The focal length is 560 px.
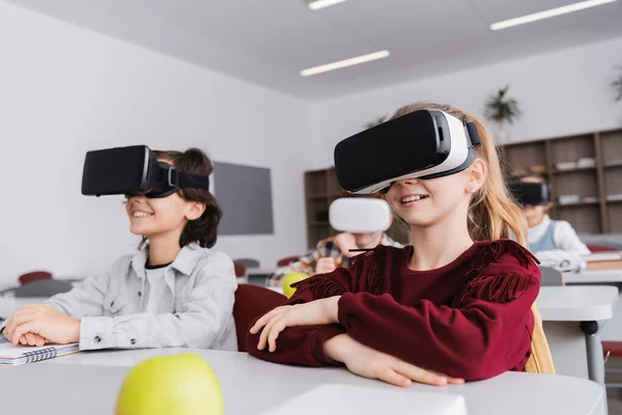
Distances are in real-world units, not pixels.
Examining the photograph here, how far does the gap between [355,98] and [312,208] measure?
1710 mm

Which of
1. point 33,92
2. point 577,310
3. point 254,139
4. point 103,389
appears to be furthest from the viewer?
point 254,139

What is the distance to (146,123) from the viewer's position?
577 cm

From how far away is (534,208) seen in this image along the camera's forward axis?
3.62 m

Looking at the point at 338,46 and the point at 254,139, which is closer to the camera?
the point at 338,46

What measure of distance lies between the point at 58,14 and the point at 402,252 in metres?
4.77

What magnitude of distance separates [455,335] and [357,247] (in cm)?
187

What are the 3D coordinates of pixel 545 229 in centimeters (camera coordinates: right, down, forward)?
(157, 15, 377)

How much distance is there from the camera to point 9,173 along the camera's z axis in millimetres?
4543

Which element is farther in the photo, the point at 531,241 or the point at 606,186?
the point at 606,186

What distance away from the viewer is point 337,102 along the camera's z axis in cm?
838

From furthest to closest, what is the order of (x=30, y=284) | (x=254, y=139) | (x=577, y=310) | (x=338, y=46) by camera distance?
(x=254, y=139)
(x=338, y=46)
(x=30, y=284)
(x=577, y=310)

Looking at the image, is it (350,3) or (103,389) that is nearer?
(103,389)

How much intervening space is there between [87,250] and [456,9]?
4.05 m

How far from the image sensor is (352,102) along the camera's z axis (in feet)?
26.9

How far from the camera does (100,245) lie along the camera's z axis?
5.19 metres

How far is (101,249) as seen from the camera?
17.1 ft

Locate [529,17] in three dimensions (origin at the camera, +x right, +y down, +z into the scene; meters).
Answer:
(2.15, -1.88, 5.57)

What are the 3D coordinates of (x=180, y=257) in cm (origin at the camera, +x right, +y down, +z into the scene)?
(-38, 15, 164)

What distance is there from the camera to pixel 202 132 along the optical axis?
646 cm

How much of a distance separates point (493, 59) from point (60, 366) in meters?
6.88

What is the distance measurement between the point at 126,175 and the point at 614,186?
626 cm

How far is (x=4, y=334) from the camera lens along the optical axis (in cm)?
137
